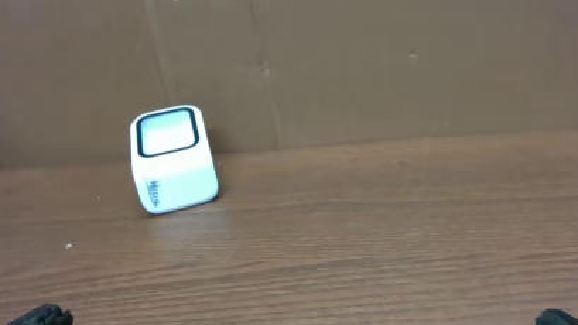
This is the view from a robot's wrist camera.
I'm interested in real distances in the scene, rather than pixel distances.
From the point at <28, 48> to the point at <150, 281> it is 44 cm.
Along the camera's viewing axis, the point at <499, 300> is 33 cm out.
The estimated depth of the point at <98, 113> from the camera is 70 cm.
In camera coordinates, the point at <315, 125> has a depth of 63 cm.
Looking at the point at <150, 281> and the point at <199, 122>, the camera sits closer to the point at <150, 281>.
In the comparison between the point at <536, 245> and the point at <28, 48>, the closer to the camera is the point at <536, 245>.
